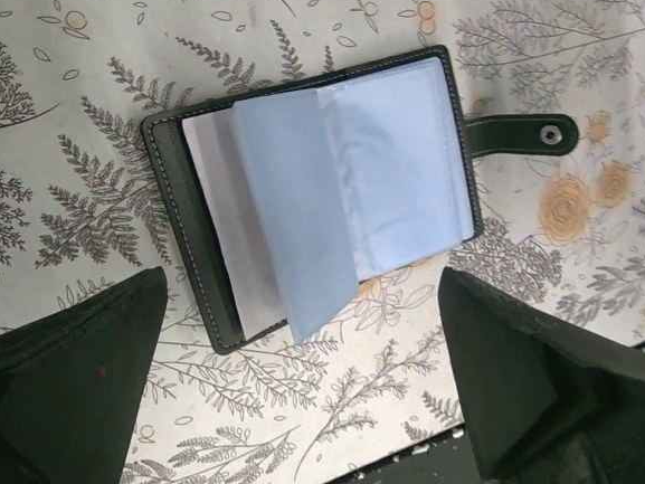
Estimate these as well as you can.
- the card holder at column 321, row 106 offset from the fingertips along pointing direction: 9.6 cm.
